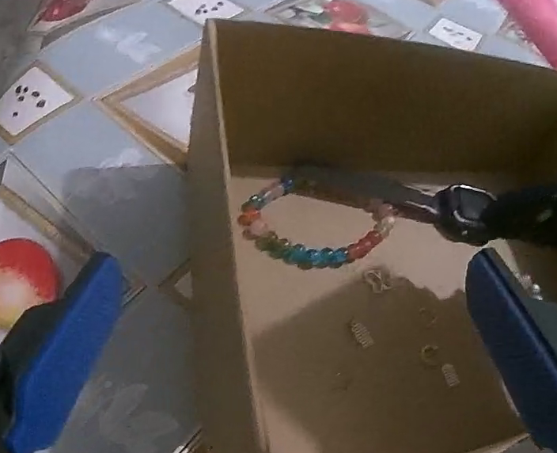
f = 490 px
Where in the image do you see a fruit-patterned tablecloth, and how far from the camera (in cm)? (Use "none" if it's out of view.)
[103, 70], 34.9 cm

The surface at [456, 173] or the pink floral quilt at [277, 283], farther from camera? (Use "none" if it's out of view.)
none

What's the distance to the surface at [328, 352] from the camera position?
26.6 cm

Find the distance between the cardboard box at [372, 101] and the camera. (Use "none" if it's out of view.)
29.8 cm

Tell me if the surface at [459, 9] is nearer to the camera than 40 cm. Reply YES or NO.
NO

